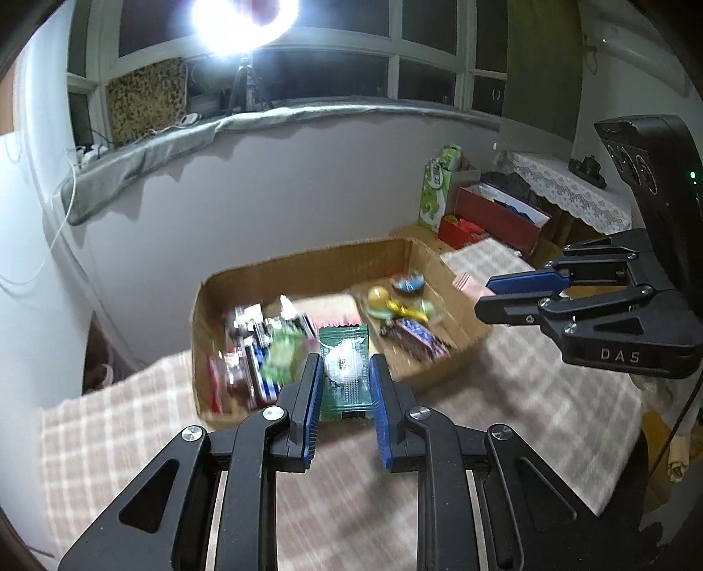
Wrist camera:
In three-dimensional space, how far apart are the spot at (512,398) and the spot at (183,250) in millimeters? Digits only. 699
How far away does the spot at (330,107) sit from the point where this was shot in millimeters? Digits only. 568
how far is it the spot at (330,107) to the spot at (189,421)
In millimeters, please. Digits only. 702
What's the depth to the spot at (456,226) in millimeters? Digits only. 821
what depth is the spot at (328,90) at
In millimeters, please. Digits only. 1154
